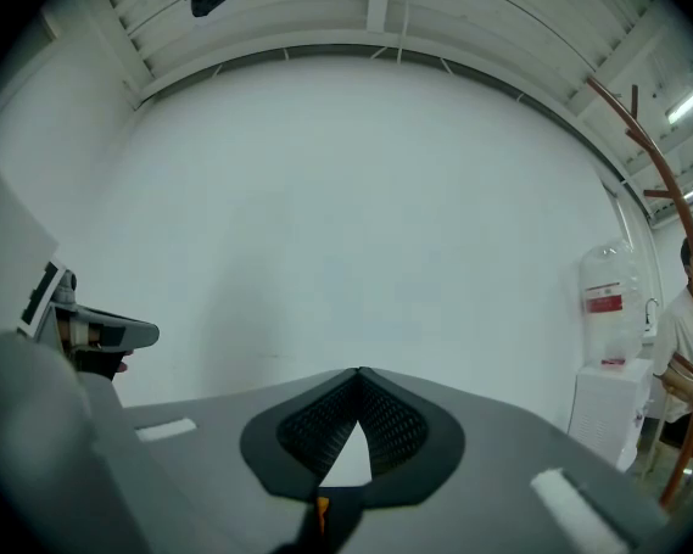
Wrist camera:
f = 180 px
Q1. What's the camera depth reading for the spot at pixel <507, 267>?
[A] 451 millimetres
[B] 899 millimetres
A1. [A] 451 millimetres

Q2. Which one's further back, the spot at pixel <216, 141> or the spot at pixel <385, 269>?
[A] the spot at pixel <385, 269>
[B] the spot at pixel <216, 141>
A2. [B] the spot at pixel <216, 141>

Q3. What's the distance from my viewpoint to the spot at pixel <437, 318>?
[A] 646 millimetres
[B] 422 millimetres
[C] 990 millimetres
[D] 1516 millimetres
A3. [B] 422 millimetres

